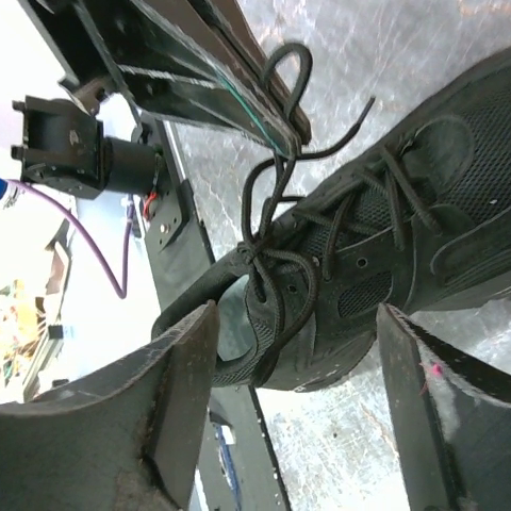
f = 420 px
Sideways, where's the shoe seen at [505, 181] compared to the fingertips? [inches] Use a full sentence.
The side offset from the fingertips to the shoe seen at [505, 181] works out to 2.9 inches to the right.
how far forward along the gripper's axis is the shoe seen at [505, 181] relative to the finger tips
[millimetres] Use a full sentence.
The gripper's remaining advance to be level with the shoe seen at [505, 181] is 35 millimetres.
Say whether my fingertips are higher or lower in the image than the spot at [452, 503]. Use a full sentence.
The fingertips are higher in the image.
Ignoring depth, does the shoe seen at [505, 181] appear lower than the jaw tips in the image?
No.
